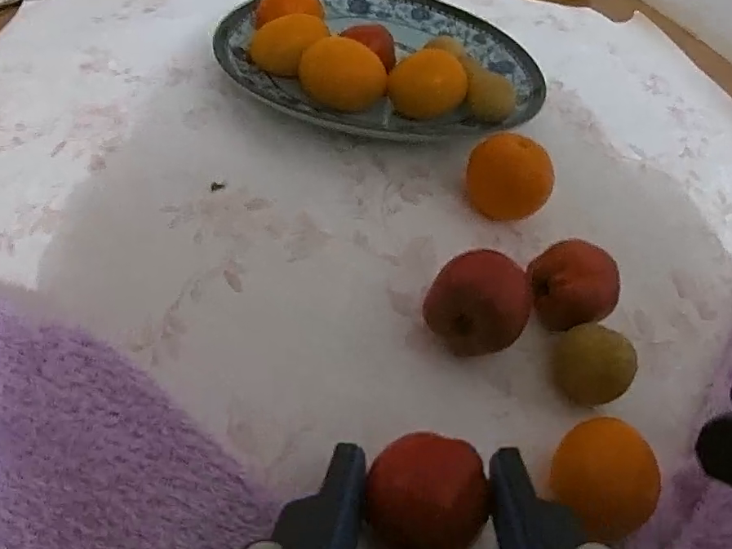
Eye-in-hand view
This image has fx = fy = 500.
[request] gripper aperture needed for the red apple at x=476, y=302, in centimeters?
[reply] 3.2 centimeters.
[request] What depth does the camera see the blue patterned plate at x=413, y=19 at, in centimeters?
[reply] 27.6 centimeters.
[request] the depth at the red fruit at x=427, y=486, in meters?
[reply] 0.103 meters.
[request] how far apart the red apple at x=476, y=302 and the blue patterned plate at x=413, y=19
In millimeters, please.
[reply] 237 millimeters.
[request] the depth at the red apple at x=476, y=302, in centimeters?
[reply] 14.0 centimeters.
